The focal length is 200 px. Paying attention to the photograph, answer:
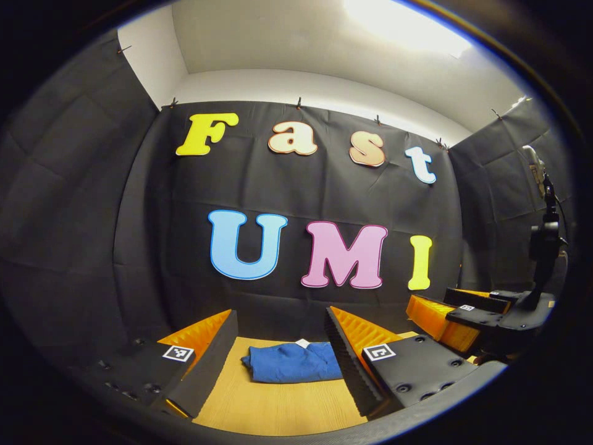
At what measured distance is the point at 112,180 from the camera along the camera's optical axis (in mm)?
550

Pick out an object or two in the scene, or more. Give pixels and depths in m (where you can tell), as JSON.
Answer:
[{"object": "wooden table", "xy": [280, 405]}, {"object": "blue garment", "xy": [293, 361], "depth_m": 0.513}, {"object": "dark stand", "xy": [542, 247]}]

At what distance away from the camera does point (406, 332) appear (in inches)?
31.65

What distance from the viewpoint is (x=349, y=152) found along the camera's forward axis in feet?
3.016

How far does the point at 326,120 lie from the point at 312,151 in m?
0.261

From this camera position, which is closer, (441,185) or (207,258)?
(207,258)

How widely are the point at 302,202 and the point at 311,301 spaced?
0.485 metres

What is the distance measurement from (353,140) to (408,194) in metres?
0.438

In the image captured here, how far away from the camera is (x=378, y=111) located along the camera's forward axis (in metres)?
1.115

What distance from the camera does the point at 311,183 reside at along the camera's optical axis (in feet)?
2.814

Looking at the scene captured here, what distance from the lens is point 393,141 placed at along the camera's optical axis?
38.78 inches

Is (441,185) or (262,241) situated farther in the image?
(441,185)

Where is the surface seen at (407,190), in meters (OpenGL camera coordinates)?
(0.602, 0.199, -0.934)

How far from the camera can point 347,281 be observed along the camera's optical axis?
808 mm

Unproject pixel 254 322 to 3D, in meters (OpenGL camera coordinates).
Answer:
(-0.171, -0.493, -0.737)

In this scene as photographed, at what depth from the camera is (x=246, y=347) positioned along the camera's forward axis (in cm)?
61.8

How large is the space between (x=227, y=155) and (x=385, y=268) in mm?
935
